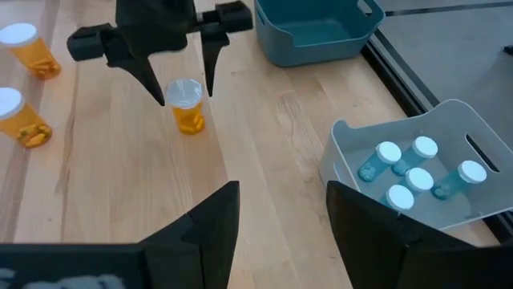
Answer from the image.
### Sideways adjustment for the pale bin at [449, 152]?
Roughly 25.1 cm right for the pale bin at [449, 152].

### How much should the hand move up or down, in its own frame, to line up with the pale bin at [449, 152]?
In the gripper's frame, the vertical correction needed to align with the pale bin at [449, 152] is 7.7 cm down.

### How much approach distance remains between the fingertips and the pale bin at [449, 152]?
Looks like 23.0 cm.

